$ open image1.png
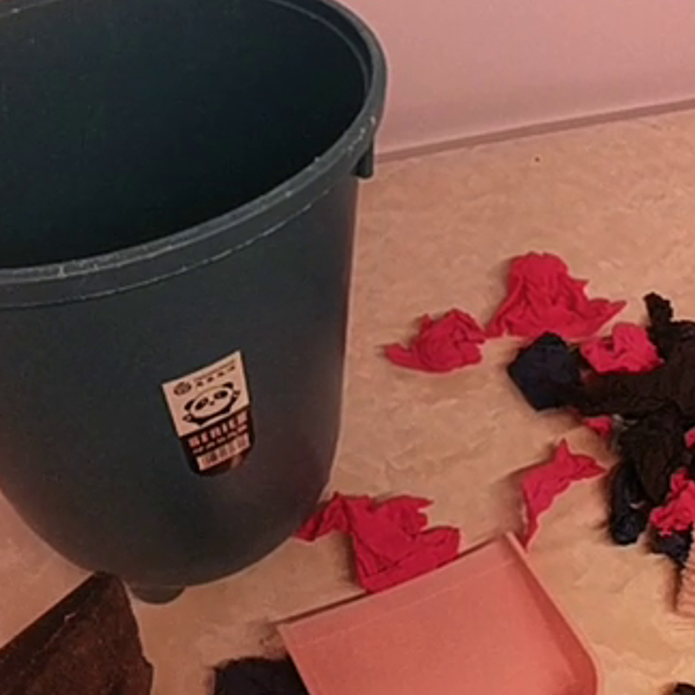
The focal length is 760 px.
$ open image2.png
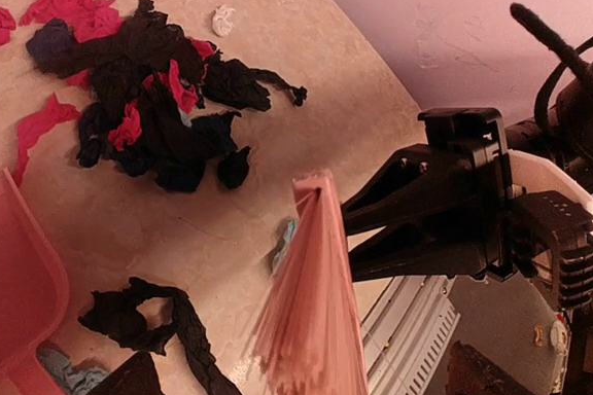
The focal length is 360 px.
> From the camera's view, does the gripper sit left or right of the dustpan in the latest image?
Right.
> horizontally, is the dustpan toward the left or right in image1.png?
Right.
